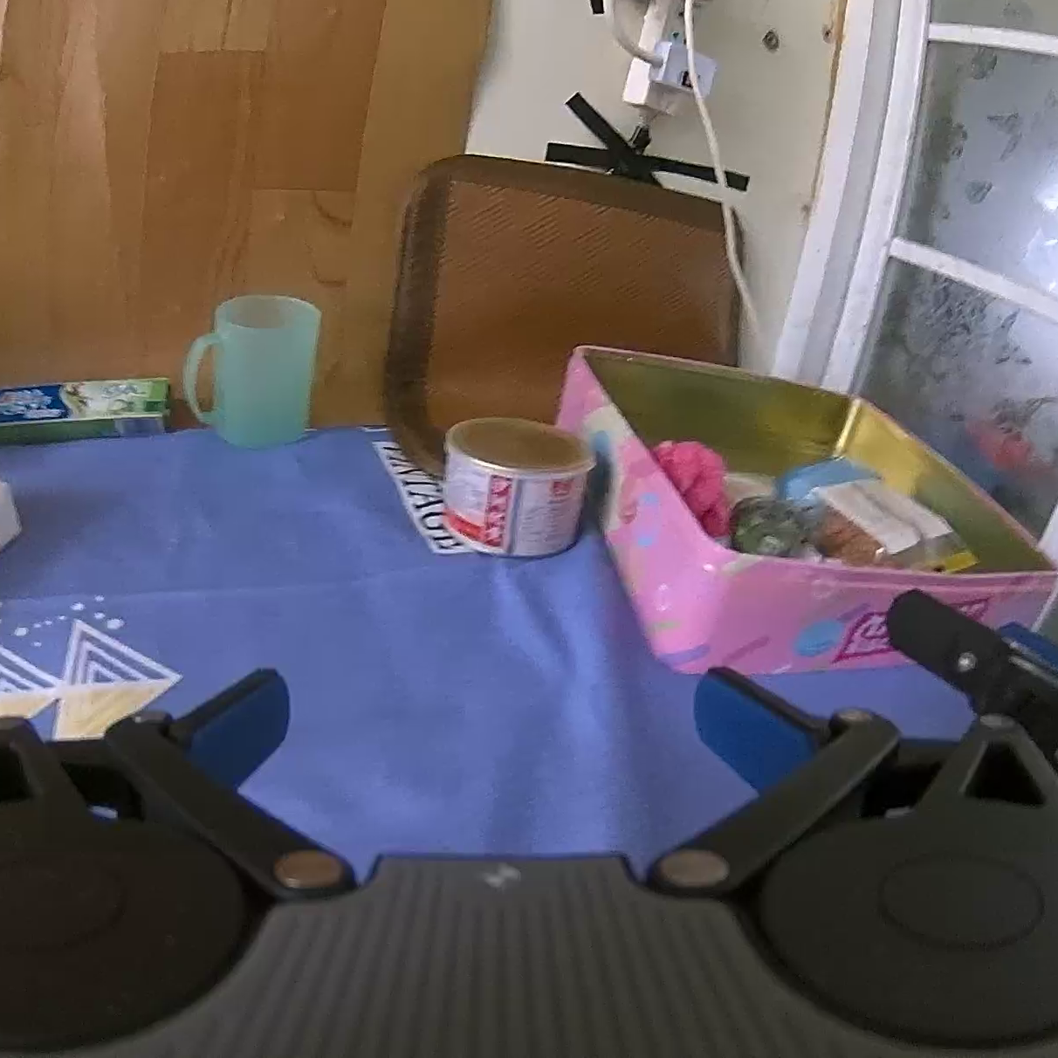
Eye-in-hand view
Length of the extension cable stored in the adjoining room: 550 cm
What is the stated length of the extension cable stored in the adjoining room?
The stated length of the extension cable is 550 cm.
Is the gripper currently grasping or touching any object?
No, the gripper's jaws are open and nothing is held between them.
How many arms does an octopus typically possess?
An octopus typically possesses eight arms.
how far away is the pink macaron tin seen at 773,614 from the camera in this shot
(in inches) Digits only.
10.9
What's the depth of the green mug seen at 254,369 in this frame in inches? Digits only.
16.6
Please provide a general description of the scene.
The photograph shows a table covered with a blue cloth, on which several household items are arranged in front of a wood-patterned surface and a pale wall. A brown panel with rounded corners leans at the back, and a white-framed glazed panel stands to the right. Parts of a dark gripper occupy the foreground.
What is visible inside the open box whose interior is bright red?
The interior of the open box is gold-coloured rather than red, and it holds a pink fluffy item along with several other small items.
